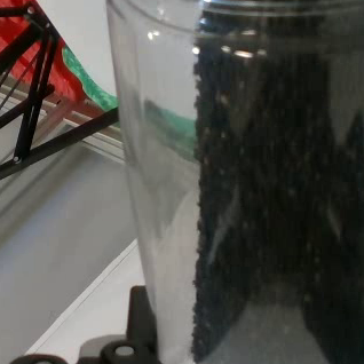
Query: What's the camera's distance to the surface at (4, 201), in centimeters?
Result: 108.7 cm
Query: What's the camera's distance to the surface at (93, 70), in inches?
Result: 30.4 in
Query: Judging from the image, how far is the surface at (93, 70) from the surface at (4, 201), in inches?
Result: 15.7 in
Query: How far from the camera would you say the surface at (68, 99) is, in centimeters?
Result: 110.8 cm
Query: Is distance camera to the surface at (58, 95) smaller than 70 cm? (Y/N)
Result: N
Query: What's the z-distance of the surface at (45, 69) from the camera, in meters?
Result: 0.867 m
